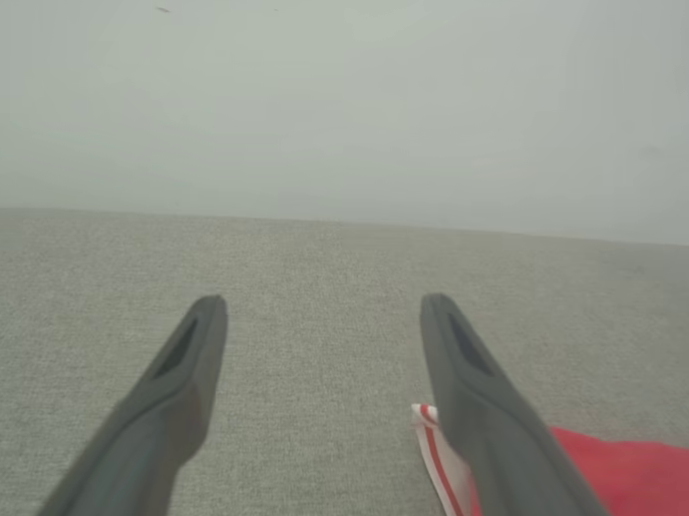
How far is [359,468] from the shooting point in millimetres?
241

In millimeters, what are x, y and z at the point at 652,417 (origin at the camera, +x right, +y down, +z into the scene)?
(187, 97, 296)

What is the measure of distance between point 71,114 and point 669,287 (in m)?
0.653

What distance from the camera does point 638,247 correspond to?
51.2cm

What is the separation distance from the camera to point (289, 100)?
1.948 feet

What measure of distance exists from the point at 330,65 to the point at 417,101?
11.6 cm

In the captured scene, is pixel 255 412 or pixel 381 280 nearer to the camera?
pixel 255 412

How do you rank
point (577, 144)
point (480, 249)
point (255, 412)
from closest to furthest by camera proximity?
point (255, 412)
point (480, 249)
point (577, 144)

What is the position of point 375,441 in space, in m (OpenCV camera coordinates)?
(0.016, 0.096, 0.256)

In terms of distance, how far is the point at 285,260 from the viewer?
40.4 cm

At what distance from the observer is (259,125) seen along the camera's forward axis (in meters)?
0.604

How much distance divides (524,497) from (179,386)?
5.2cm

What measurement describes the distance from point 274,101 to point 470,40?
0.242m

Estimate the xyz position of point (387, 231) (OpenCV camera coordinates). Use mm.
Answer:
(41, -26, 476)

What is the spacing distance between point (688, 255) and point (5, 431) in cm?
59.9

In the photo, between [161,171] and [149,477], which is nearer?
[149,477]

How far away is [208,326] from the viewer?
0.292 feet

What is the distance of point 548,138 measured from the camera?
0.660 metres

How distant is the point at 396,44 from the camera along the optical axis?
578 millimetres

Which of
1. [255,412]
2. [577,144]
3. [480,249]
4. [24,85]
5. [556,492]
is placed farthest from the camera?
[577,144]

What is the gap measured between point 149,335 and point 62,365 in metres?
0.050

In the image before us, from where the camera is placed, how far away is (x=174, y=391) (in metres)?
0.074
